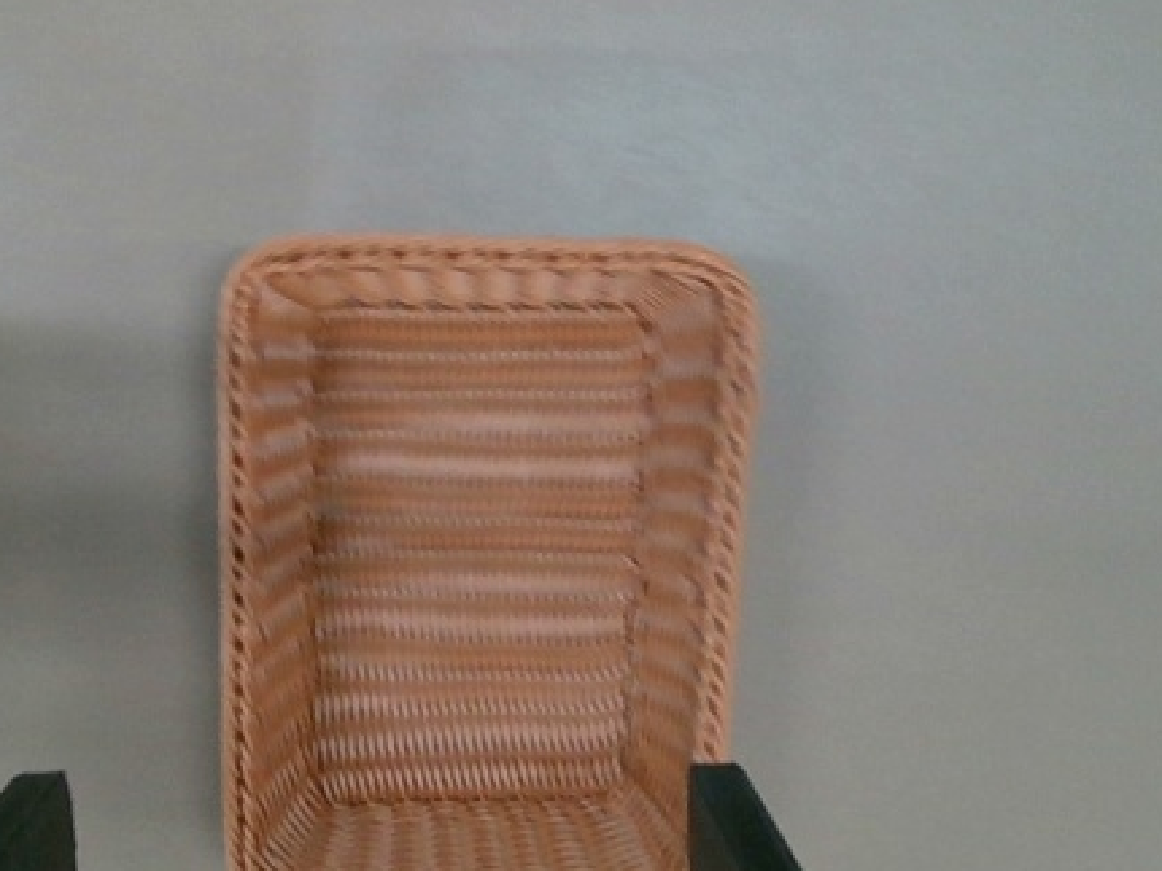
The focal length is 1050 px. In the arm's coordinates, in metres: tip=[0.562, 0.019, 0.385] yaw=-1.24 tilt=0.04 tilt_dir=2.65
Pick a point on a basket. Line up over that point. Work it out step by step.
Basket: at (483, 435)
Going straight down, the gripper lands at: (441, 419)
Offset right in the image ≈ 0.021 m
Offset up in the image ≈ -0.008 m
Image right, in the arm's axes = (cos(yaw), sin(yaw)) = (cos(-1.24), sin(-1.24)) = (0.325, -0.946)
Image up, in the arm's axes = (-sin(yaw), cos(yaw)) = (0.946, 0.325)
Move = offset right × image right + offset up × image up = 0.021 × (0.325, -0.946) + (-0.008) × (0.946, 0.325) = (-0.001, -0.022) m
New position = tip + move = (0.562, 0.019) + (-0.001, -0.022) = (0.561, -0.003) m
Length of the move = √((-0.001)² + (-0.022)²) = 0.022 m
Lined up before the move (within 0.02 m)? 0.022 ≥ 0.02, so no
